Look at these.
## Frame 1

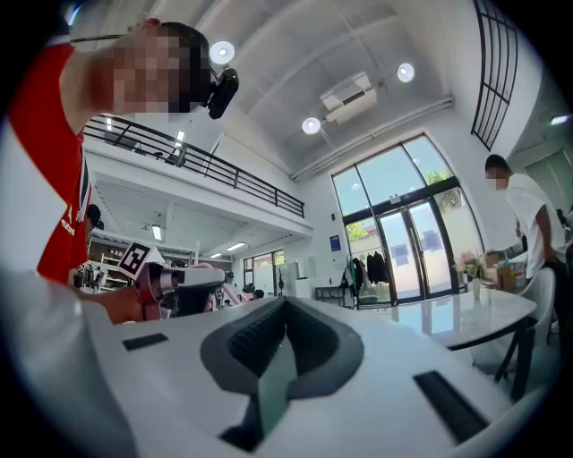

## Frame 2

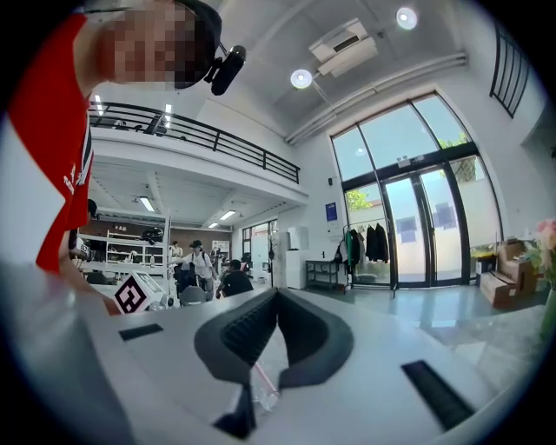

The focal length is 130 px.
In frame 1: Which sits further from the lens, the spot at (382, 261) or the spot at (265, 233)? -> The spot at (265, 233).
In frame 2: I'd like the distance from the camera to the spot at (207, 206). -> 406 centimetres.
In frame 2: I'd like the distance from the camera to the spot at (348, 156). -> 313 centimetres.
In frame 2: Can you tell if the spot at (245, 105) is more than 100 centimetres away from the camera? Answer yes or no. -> Yes.
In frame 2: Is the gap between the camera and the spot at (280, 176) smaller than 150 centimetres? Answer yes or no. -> No.
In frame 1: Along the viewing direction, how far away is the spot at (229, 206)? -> 260 centimetres.
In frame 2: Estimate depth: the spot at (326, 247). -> 310 centimetres.
